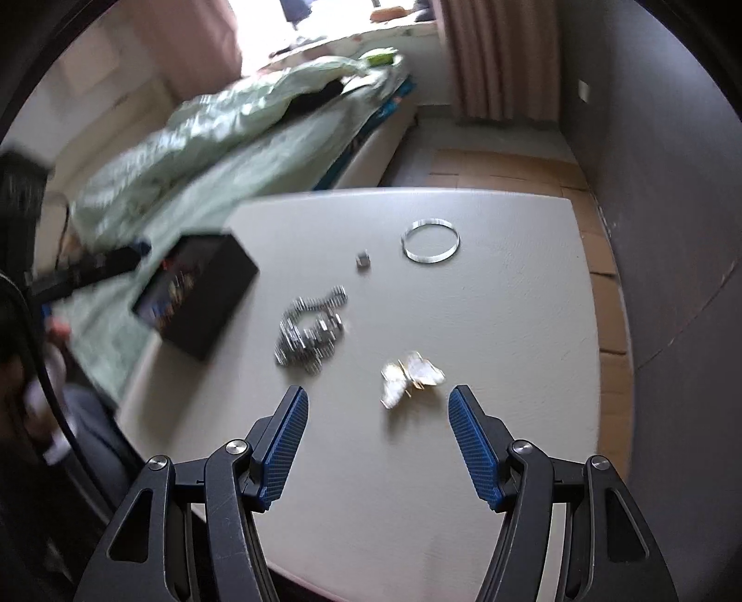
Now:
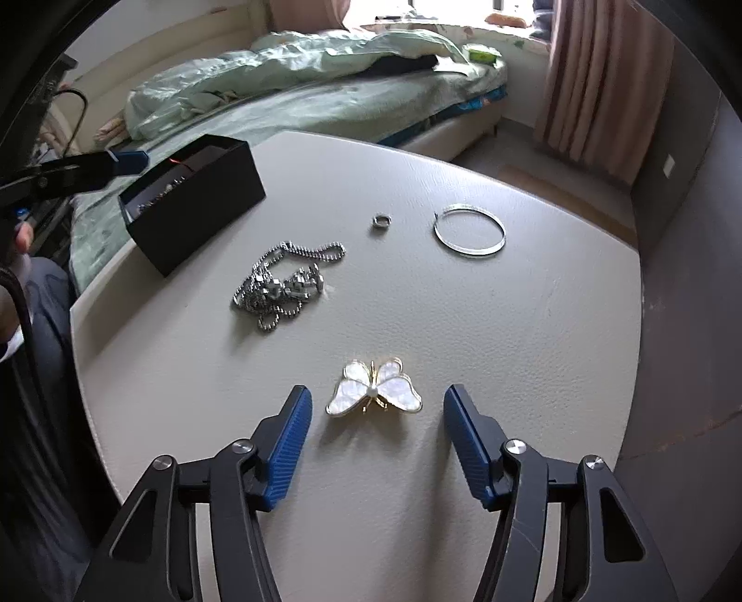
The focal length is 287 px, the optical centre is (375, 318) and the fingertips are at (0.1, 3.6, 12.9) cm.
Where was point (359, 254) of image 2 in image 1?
[358, 292]
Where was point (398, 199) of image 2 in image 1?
[366, 236]
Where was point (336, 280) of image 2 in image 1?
[350, 317]
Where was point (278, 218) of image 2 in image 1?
[279, 284]
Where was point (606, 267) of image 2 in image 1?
[545, 226]
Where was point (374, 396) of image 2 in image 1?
[411, 384]
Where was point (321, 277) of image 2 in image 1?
[338, 317]
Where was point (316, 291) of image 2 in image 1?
[339, 330]
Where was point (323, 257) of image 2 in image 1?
[332, 303]
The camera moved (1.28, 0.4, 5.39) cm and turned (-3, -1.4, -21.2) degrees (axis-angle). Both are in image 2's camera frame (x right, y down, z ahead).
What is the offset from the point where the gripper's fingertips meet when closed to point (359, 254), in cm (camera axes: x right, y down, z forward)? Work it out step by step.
Match in image 1: (358, 292)
Lens distortion: small
Corrected for the turn = (358, 292) rotated by (3, 1.4, 21.2) degrees = (378, 274)
Disparity in y = 274 - 254 = 20 px
Pixels from centre = 274 - 318 = -44 px
Depth = (focal length · move down - pixels from centre · move ahead) / disparity = (287 · 0.4 - (-44) · 5.39) / 20 = (114.8 - (-237.16)) / 20 = 351.96 / 20 = 17.6 cm
Right of the camera = (x - centre x) · depth / focal length = (359 - 375) · 17.6 / 287 = -1.0 cm
Down from the camera = (y - centre y) · depth / focal length = (254 - 318) · 17.6 / 287 = -3.9 cm
From the fingertips = (right, down, depth) - fingertips = (-1.0, -3.9, 17.6) - (0.1, 3.6, 12.9) = (-1.1, -7.5, 4.7) cm
Would closing now pinch that exact spot? no
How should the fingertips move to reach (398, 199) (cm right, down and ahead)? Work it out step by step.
Match in image 1: (366, 236)
Lens distortion: too large to triangulate
Depth by eye ≈ 21.1 cm
Right of the camera ≈ 1.8 cm
Down from the camera ≈ -9.4 cm
From the fingertips = (right, down, depth) - fingertips = (1.8, -9.4, 21.1) - (0.1, 3.6, 12.9) = (1.7, -13.0, 8.2) cm
Would closing now pinch that exact spot? no
